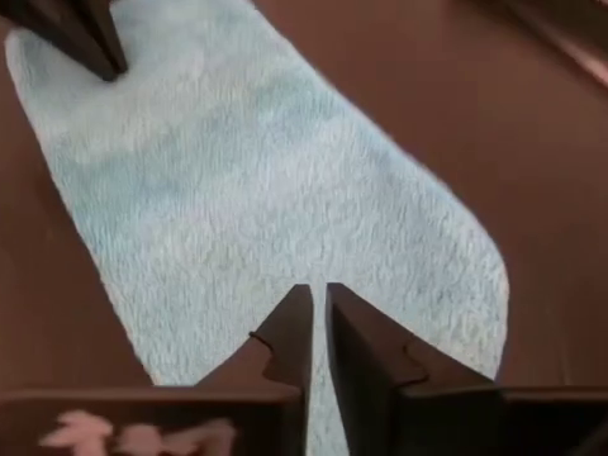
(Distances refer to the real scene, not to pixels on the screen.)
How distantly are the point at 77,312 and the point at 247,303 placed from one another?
7.6 cm

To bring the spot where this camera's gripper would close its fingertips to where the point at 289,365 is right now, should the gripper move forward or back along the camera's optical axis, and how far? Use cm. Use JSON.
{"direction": "back", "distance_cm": 4.7}

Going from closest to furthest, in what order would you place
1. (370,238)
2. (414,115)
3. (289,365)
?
(289,365)
(370,238)
(414,115)

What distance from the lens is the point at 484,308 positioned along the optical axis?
0.166 metres

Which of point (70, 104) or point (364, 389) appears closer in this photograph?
point (364, 389)

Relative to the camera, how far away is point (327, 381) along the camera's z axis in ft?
0.506

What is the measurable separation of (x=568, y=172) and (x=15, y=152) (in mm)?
283

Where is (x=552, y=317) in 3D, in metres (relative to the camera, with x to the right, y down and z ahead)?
(0.096, 0.035, 0.163)

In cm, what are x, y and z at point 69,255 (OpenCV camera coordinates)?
(-11.2, 1.3, 18.6)

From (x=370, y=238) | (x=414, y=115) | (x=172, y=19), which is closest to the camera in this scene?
(x=370, y=238)

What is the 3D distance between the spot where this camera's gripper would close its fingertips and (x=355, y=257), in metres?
0.071

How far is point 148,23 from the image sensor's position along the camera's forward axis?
259 mm

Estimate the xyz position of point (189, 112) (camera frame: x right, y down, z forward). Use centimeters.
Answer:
(-6.4, -6.4, 22.2)

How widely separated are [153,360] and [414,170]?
0.471 ft

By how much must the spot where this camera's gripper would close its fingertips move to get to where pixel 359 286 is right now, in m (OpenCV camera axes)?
(0.020, 0.005, 0.062)

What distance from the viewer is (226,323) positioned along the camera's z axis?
0.547 feet

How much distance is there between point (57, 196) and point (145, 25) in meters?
0.130

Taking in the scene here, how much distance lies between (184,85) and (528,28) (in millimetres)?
197

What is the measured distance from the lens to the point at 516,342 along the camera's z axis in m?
0.159

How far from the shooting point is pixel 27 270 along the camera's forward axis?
0.183 m

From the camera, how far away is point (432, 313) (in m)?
0.166

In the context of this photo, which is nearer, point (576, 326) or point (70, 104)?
point (576, 326)

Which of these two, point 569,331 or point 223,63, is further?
point 223,63

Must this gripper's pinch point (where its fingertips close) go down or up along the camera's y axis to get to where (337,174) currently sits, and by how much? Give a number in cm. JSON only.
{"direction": "up", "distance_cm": 4.5}

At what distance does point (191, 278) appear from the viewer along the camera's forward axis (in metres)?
0.177

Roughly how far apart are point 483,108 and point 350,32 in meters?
0.090

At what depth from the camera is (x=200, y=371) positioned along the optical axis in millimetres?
158
